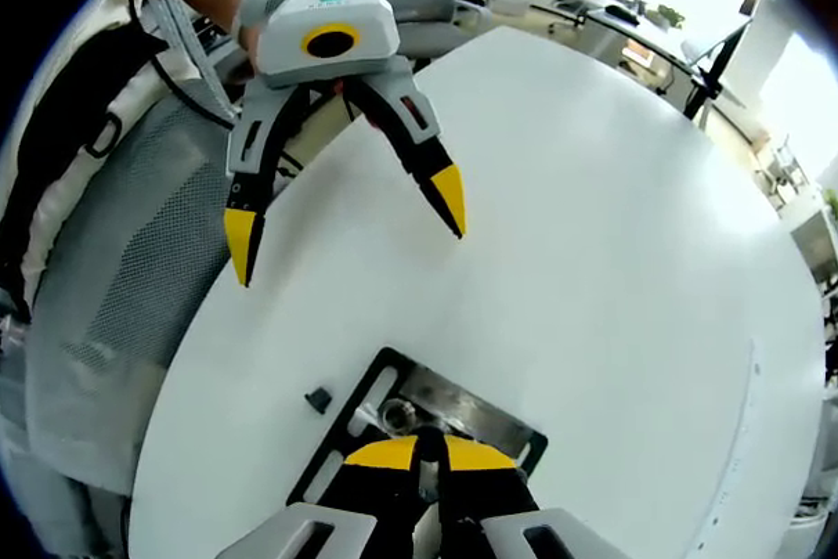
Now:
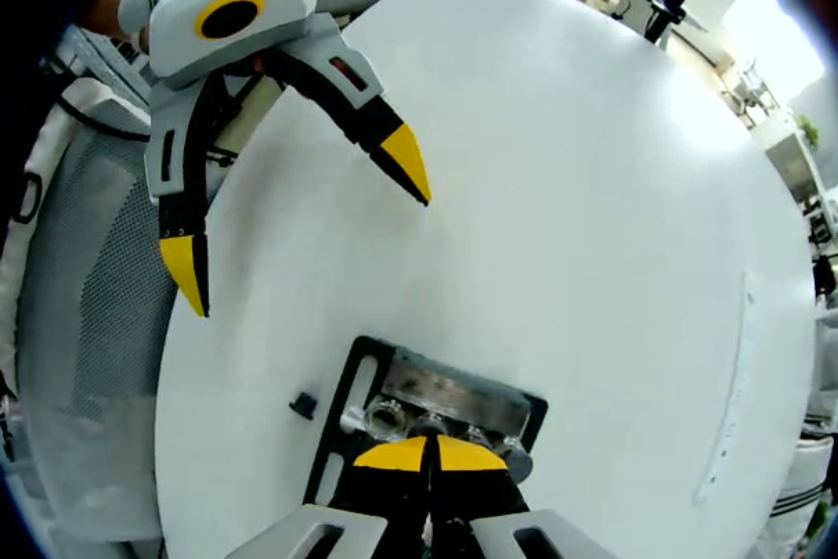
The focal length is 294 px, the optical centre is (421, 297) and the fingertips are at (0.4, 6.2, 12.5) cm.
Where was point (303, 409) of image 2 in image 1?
[317, 403]
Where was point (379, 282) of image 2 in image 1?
[411, 302]
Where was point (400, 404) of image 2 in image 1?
[414, 408]
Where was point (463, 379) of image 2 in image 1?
[474, 398]
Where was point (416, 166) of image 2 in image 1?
[458, 204]
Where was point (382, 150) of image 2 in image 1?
[431, 183]
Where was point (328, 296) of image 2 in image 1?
[363, 306]
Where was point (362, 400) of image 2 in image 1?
[379, 401]
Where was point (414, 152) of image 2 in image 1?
[457, 191]
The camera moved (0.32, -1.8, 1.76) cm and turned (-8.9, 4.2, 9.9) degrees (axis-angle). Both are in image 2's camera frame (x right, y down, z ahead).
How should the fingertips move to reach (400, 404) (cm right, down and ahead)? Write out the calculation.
Same point in image 1: (414, 408)
Lens distortion: small
Without the rotation = (414, 408) rotated by (8.9, -4.2, -9.9) degrees = (408, 360)
Parallax in y = 360 - 404 = -44 px
Pixels from centre = 360 - 297 = 63 px
Depth = (focal length · move down - pixels from centre · move ahead) / parallax = (294 · (-1.8) - 63 · 1.76) / (-44) = (-529.2 - 110.88) / (-44) = -640.08 / (-44) = 14.5 cm
Right of the camera ≈ -1.1 cm
Down from the camera ≈ 5.6 cm
Offset = (right, down, depth) - fingertips = (-1.1, 5.6, 14.5) - (0.4, 6.2, 12.5) = (-1.5, -0.6, 2.0) cm
Is that point where the fingertips would close? no
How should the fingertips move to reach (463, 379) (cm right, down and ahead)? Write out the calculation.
Same point in image 1: (474, 398)
Lens distortion: small
Without the rotation = (474, 398) rotated by (8.9, -4.2, -9.9) degrees = (462, 340)
Parallax in y = 340 - 379 = -39 px
Pixels from centre = 340 - 297 = 43 px
Depth = (focal length · move down - pixels from centre · move ahead) / parallax = (294 · (-1.8) - 43 · 1.76) / (-39) = (-529.2 - 75.68) / (-39) = -604.88 / (-39) = 15.5 cm
Right of the camera ≈ 2.3 cm
Down from the camera ≈ 4.5 cm
Offset = (right, down, depth) - fingertips = (2.3, 4.5, 15.5) - (0.4, 6.2, 12.5) = (1.9, -1.7, 3.0) cm
Is that point where the fingertips would close? no
